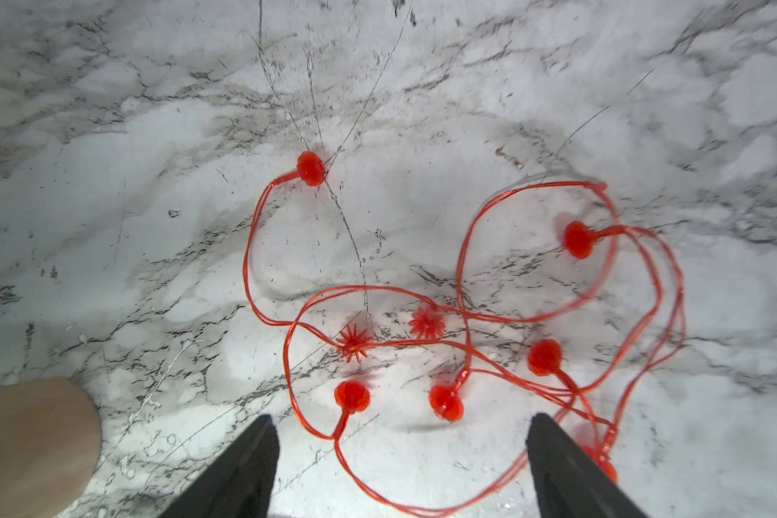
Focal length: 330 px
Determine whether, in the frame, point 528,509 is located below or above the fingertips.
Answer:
below
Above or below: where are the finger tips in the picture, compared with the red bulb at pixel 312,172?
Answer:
below
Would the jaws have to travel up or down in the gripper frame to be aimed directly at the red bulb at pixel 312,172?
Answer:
up
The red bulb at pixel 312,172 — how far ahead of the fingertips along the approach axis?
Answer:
5.4 in
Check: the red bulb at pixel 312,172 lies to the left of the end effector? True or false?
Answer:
true
